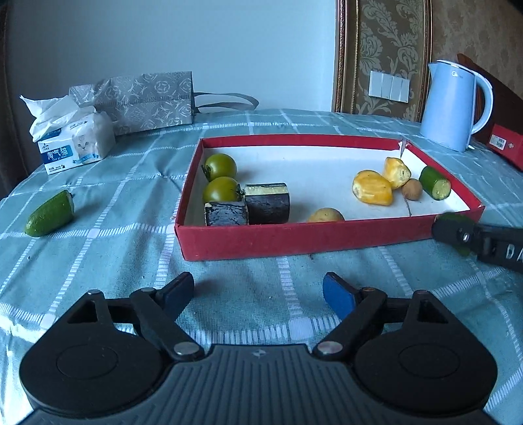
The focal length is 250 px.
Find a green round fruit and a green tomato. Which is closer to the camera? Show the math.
Green round fruit: at (224, 189), depth ≈ 20.4 cm
Green tomato: at (218, 164), depth ≈ 25.1 cm
Comparison: 20.4 < 25.1
Closer: green round fruit
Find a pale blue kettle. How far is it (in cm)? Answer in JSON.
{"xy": [447, 121], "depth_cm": 45.1}
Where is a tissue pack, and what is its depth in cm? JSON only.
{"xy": [86, 141], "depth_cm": 32.0}
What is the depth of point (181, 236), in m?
0.16
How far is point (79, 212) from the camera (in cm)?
22.9
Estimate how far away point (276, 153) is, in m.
0.32
